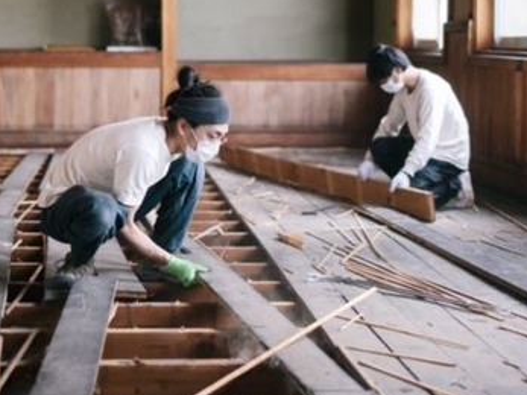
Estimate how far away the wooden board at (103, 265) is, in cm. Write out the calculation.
Edge pixels: (43, 292), (148, 292)
True size ≈ 39.2 cm
Apparent size = 148 - 43 = 105 px
Focal length ≈ 1100 px
Distance = focal length * true size / apparent size = 1100 * 39.2 / 105 = 410.7 cm
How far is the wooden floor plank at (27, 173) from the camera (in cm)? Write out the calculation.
Edge pixels: (0, 189), (49, 152)
True size ≈ 39.7 cm
Apparent size = sqrt((49 - 0)^2 + (189 - 152)^2) = 61 px
Distance = focal length * true size / apparent size = 1100 * 39.7 / 61 = 715.9 cm
